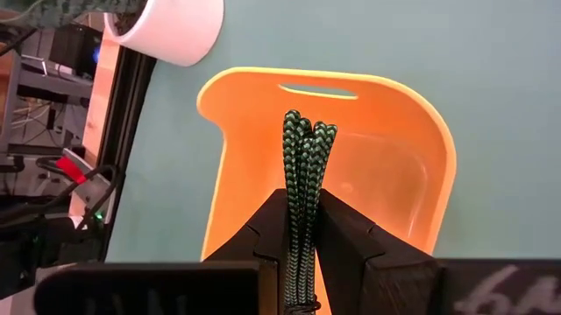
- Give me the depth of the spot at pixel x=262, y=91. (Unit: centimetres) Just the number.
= 17.0
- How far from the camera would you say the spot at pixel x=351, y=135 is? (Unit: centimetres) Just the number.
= 18.9
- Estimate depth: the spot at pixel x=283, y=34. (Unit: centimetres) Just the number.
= 23.5
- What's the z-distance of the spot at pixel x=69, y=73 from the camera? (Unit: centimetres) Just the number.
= 146.2
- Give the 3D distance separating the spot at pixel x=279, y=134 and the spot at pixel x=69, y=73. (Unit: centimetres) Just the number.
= 170.2
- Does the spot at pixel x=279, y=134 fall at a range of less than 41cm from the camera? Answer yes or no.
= Yes
